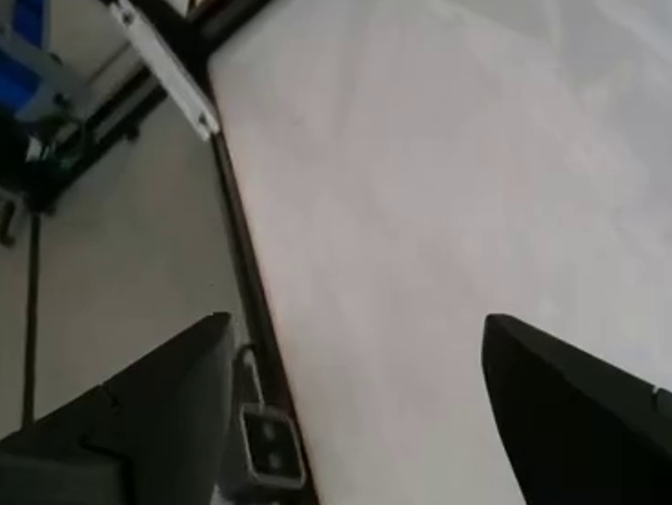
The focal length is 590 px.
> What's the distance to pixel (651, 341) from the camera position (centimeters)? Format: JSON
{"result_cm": 27.7}
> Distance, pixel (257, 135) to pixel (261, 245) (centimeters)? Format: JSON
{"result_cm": 11.2}
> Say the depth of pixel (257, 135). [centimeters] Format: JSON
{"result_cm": 50.9}
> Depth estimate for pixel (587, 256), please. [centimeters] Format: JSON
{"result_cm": 30.8}
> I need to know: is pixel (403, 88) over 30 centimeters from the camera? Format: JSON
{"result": true}
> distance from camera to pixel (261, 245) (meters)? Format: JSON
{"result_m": 0.452}
